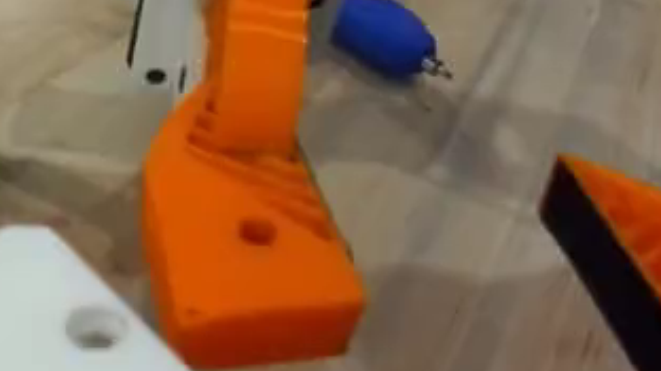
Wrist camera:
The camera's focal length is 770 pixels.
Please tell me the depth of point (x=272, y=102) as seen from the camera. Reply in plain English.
Point (x=272, y=102) is at a depth of 18.0 cm.
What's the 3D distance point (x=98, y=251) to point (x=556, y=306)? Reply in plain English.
distance from point (x=98, y=251) to point (x=556, y=306) is roughly 23.6 cm
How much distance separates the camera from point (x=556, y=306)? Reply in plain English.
Along the camera's viewing axis, point (x=556, y=306) is 42.7 cm out.
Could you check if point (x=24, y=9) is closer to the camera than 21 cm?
Nope
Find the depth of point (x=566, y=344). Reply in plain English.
Point (x=566, y=344) appears at a camera distance of 40.8 cm.
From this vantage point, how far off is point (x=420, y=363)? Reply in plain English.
The distance between the lens and point (x=420, y=363) is 37.2 cm.
